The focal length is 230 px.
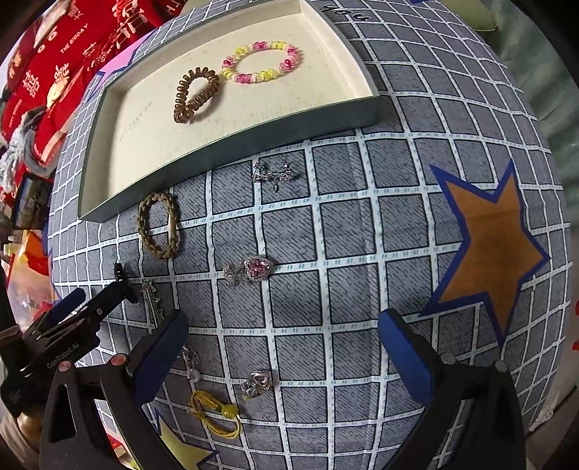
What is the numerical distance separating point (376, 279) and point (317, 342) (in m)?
0.057

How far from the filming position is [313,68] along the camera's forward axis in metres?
0.159

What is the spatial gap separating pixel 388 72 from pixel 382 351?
22.8cm

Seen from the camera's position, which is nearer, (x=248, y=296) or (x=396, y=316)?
(x=396, y=316)

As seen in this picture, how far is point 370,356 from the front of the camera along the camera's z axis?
0.428 ft

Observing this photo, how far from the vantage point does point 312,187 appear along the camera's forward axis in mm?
150

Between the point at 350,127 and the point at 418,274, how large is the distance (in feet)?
0.369

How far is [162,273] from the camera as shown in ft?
0.547

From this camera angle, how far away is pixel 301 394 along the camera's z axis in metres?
0.136

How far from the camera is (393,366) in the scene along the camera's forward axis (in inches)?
4.96

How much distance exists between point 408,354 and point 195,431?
0.722 ft

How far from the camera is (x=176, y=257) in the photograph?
0.543ft

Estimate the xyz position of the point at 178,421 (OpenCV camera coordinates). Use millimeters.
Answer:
(-115, 193, 151)

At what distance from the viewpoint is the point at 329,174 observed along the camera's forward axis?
0.149 meters

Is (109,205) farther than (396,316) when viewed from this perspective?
Yes

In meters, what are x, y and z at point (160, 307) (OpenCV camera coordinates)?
(-0.111, 0.062, 0.165)
